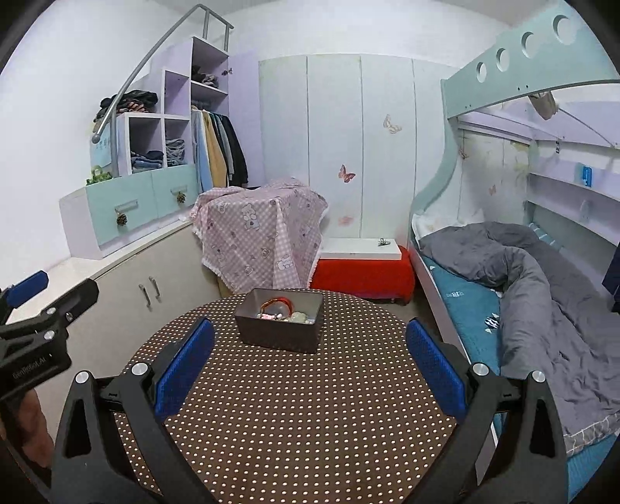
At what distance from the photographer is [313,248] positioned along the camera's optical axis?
1.553 meters

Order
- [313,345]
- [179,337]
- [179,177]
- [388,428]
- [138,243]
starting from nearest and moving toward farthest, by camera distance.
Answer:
[388,428]
[313,345]
[179,337]
[138,243]
[179,177]

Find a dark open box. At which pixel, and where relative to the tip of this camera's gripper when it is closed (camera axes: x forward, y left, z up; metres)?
(279, 330), offset (0.243, 0.049, -0.089)

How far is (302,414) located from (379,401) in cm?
10.9

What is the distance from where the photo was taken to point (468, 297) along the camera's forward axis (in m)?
0.913

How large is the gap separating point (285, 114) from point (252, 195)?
0.783m

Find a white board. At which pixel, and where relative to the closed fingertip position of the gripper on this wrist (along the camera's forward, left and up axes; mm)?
(359, 249), offset (1486, -343, 63)

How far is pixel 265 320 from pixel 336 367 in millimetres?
138

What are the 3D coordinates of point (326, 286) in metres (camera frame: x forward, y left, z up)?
(1.629, -0.117, -0.228)

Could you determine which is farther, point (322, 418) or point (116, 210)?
point (116, 210)

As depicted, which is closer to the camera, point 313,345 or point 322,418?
point 322,418

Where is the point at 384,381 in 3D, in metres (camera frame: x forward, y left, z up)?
(0.312, -0.114, -0.194)

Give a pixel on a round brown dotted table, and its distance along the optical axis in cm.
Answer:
(294, 418), 26.4 cm

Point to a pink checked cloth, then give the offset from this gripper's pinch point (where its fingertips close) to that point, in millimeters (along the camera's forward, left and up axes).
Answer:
[259,233], offset (1014, 241, 130)

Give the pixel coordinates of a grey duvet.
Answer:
(543,290)

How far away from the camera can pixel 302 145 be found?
163.4cm

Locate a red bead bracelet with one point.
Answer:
(275, 301)

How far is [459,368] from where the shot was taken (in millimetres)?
66

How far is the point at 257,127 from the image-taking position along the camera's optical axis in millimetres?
1558

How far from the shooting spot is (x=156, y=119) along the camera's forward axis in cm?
88.8

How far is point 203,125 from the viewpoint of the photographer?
1.174 metres

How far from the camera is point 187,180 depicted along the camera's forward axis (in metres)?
1.168

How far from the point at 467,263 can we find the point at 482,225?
460mm
